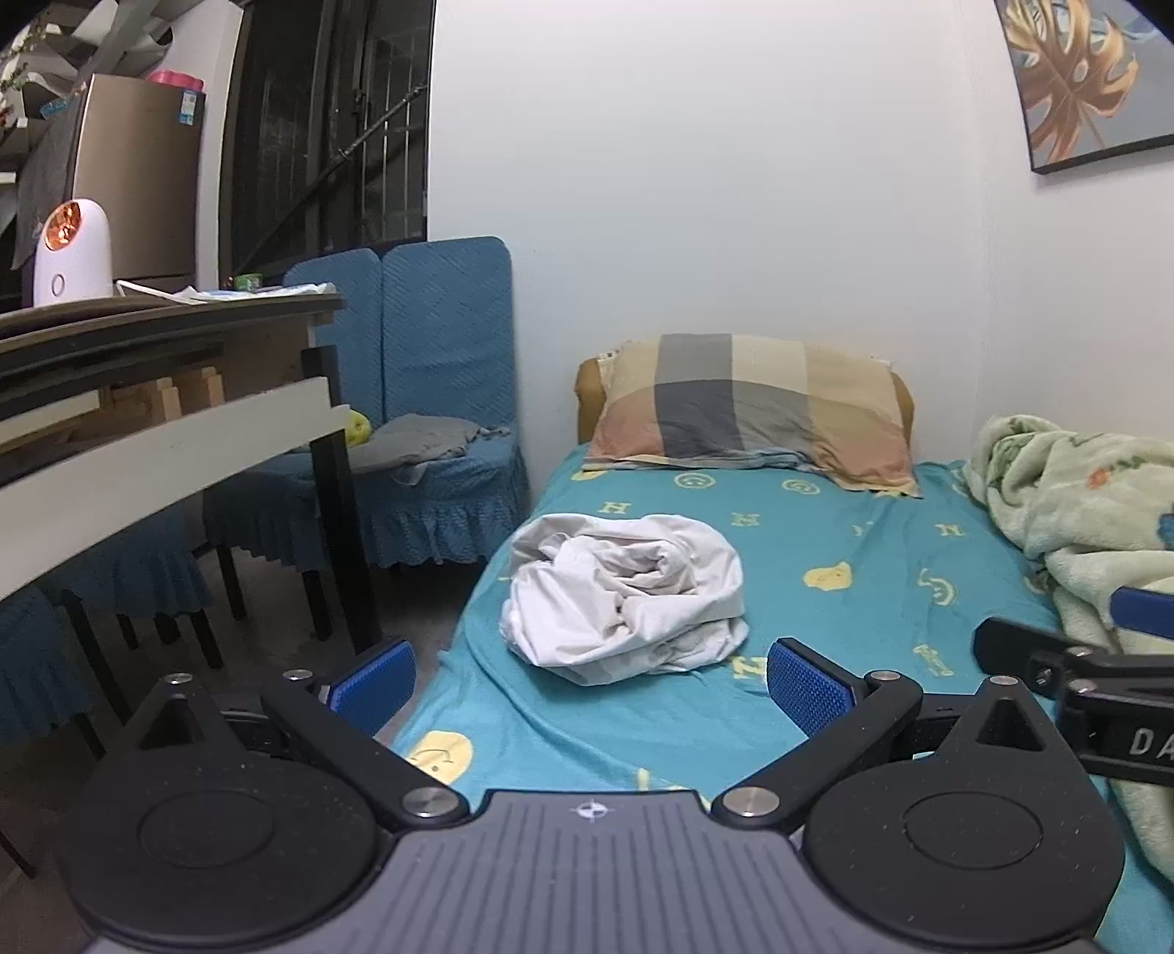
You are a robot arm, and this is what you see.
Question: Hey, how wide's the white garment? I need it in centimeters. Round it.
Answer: 22

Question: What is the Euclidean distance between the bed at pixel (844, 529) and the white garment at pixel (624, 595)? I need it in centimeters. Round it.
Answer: 46

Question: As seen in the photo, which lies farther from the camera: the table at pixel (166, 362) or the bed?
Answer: bed

